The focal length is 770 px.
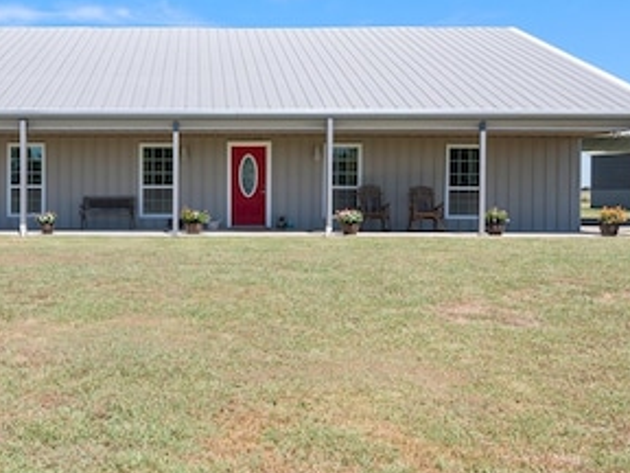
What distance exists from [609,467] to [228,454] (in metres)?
1.87

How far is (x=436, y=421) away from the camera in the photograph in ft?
14.8

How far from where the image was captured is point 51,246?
14.0 metres

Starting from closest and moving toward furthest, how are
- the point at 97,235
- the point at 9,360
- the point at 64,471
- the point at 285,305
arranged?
the point at 64,471 → the point at 9,360 → the point at 285,305 → the point at 97,235

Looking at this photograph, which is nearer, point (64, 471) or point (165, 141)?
point (64, 471)

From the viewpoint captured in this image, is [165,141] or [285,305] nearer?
[285,305]

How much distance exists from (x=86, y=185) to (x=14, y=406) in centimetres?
1443

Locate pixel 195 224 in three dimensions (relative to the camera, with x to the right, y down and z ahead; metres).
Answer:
(-2.71, -0.28, 17.20)

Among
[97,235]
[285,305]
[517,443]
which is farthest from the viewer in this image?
[97,235]

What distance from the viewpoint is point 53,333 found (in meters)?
6.44

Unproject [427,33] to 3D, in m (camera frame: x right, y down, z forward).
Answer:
(3.32, -6.10, 23.46)

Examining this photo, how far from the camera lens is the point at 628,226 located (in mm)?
21507

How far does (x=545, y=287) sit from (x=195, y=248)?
6.39 metres

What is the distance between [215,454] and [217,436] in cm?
24

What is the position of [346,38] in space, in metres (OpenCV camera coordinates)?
(0.89, -5.85, 22.78)

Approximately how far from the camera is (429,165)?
19.1 meters

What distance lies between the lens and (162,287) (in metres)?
8.95

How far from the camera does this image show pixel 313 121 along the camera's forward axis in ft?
55.4

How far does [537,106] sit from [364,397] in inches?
544

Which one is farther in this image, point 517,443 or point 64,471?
point 517,443

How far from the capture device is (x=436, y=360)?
5.92 m

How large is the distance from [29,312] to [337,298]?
323 cm

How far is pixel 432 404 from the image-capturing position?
15.9ft
